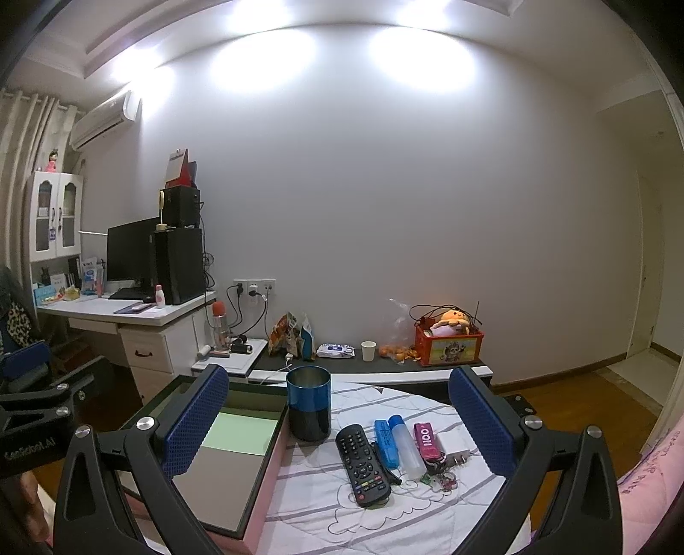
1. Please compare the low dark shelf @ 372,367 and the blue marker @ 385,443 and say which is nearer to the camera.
the blue marker
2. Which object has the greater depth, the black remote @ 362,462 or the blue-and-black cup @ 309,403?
the blue-and-black cup
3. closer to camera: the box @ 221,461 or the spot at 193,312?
the box @ 221,461
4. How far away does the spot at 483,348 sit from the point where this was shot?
about 144.5 cm
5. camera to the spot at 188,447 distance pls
about 6.7 cm
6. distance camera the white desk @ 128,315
about 92.9 cm
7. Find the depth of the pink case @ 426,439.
about 33.9 cm
